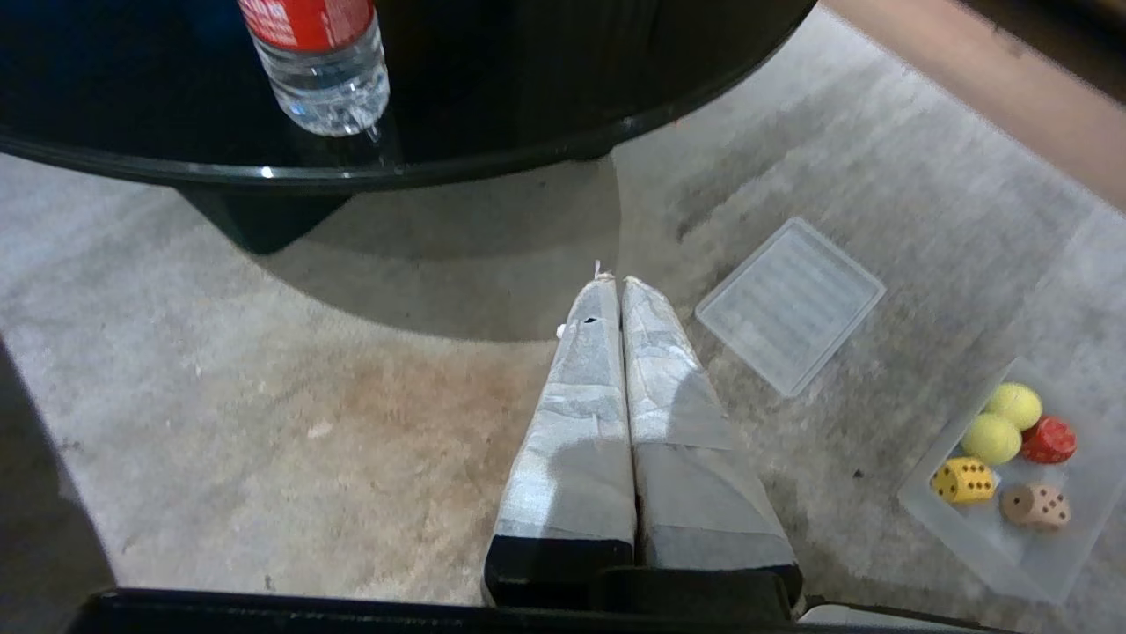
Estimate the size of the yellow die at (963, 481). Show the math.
Actual size ≈ 5.6 cm
Edges: (963, 457), (963, 503)
Size in pixels = 503 - 457 = 46 px
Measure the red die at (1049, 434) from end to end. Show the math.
Actual size ≈ 6.3 cm
Edges: (1046, 463), (1052, 416)
Size in pixels = sqrt((1052 - 1046)^2 + (463 - 416)^2) = 47 px
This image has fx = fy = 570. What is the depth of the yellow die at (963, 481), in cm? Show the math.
Distance = focal length * actual size / size in pixels = 570 * 5.6 / 46 = 69.4 cm
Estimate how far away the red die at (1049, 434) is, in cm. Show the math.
Distance = focal length * actual size / size in pixels = 570 * 6.3 / 47 = 76.4 cm
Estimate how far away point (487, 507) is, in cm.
67.4
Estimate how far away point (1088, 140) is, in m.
1.115
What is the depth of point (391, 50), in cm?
38.2
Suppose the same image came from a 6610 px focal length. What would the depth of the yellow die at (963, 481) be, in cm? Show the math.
Distance = focal length * actual size / size in pixels = 6610 * 5.6 / 46 = 804.7 cm
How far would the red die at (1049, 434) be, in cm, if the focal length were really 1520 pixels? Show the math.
Distance = focal length * actual size / size in pixels = 1520 * 6.3 / 47 = 203.7 cm
